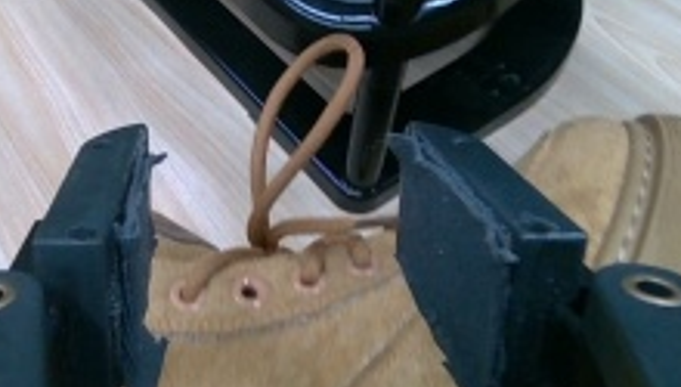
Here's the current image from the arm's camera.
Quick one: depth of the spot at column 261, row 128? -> 207 millimetres or so.
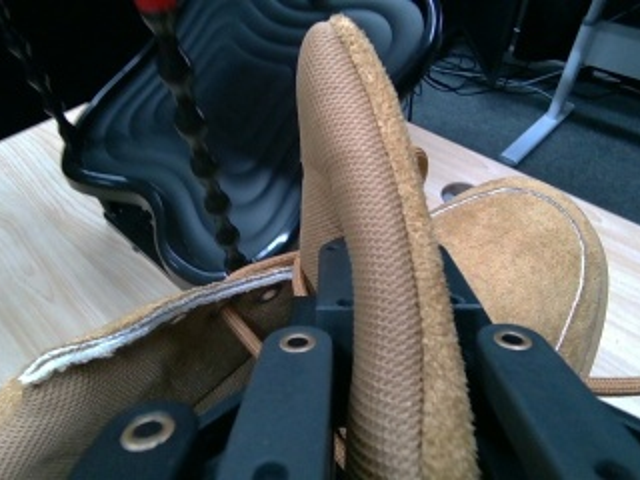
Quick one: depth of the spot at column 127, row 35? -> 1388 millimetres or so.
